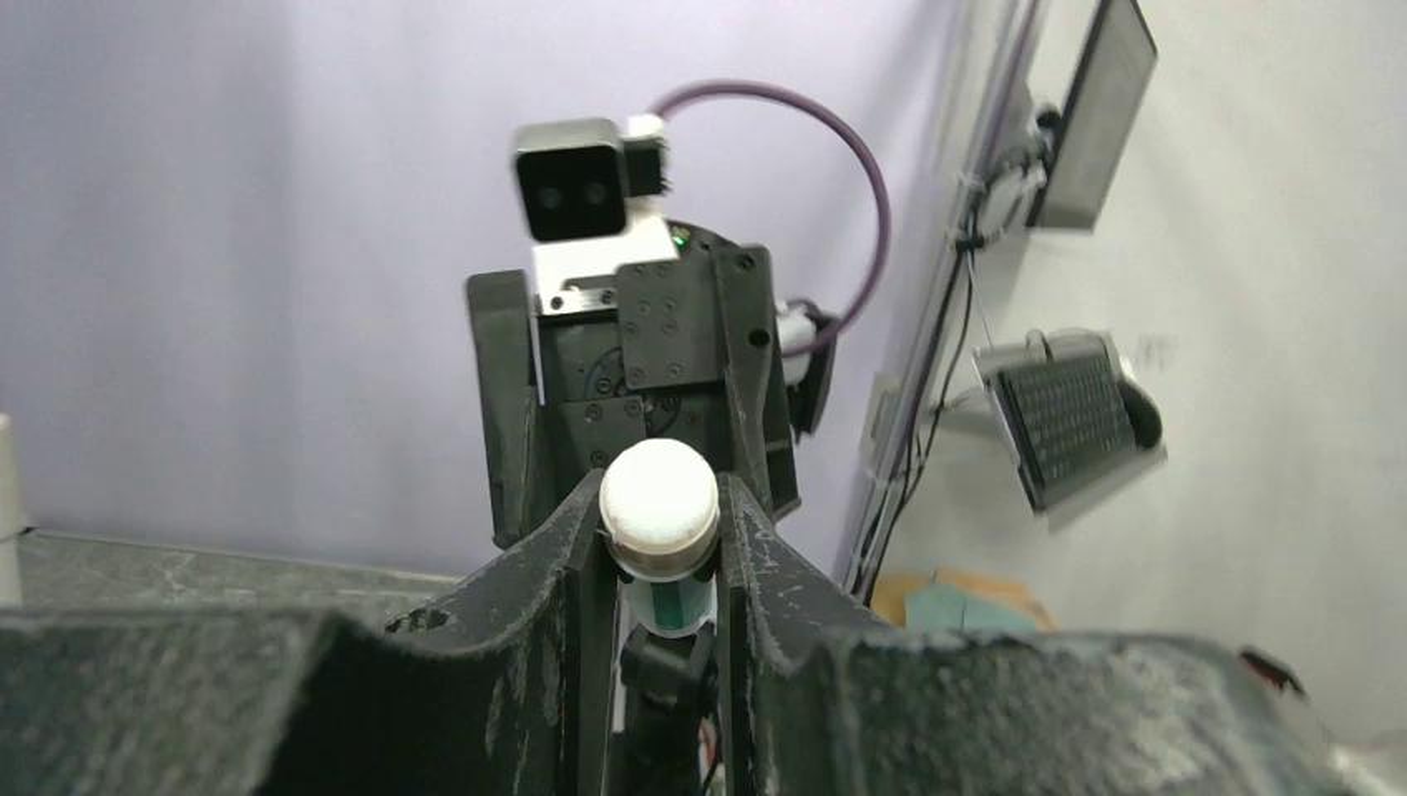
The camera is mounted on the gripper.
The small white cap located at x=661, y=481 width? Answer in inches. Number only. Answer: 0.8
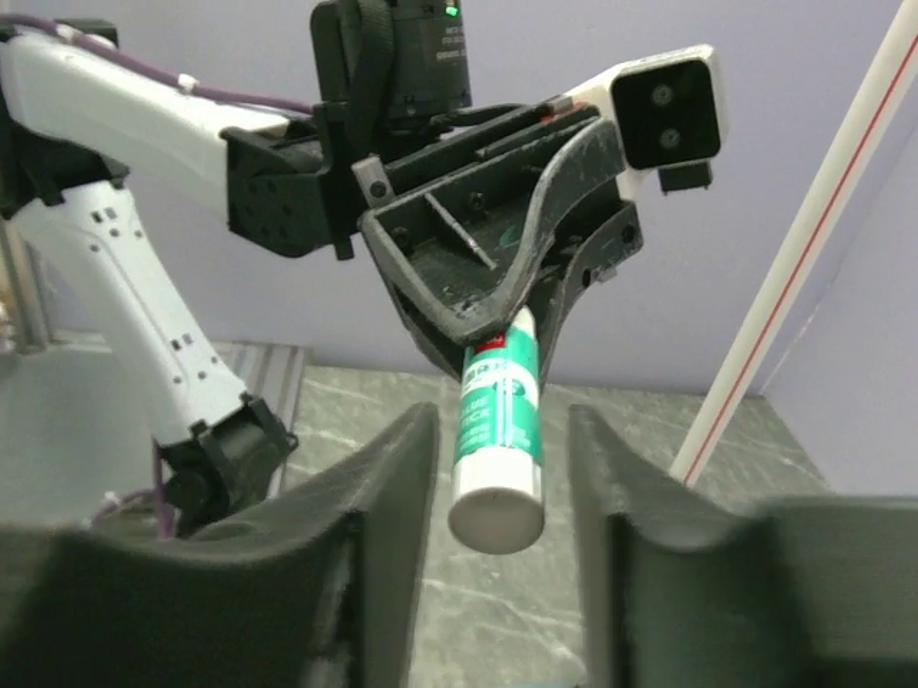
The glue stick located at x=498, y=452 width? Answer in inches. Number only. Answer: 0.7
